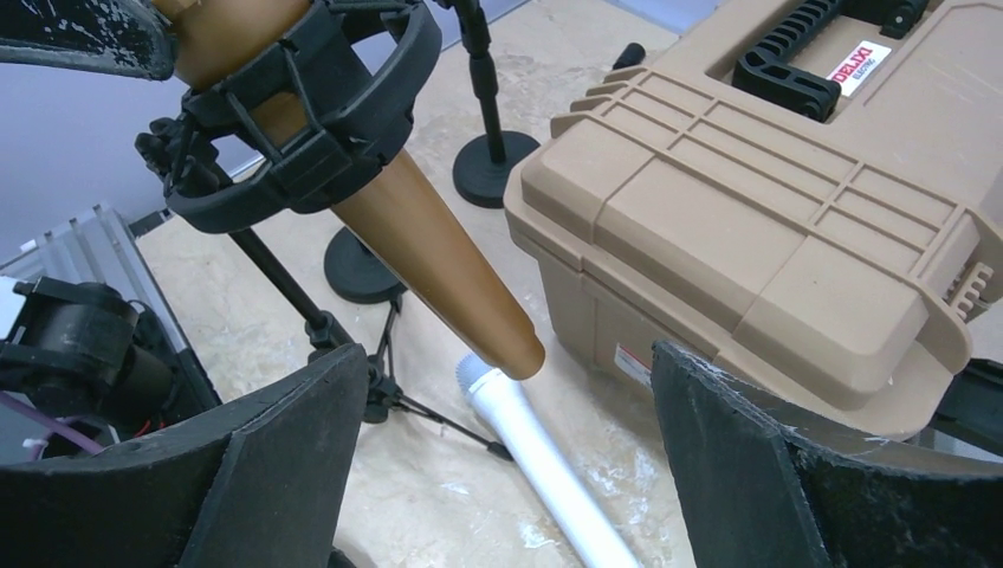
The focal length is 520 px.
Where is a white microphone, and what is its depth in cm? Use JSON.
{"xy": [496, 397], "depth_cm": 40.2}
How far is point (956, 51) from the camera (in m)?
0.299
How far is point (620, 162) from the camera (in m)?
0.283
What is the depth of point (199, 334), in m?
0.518
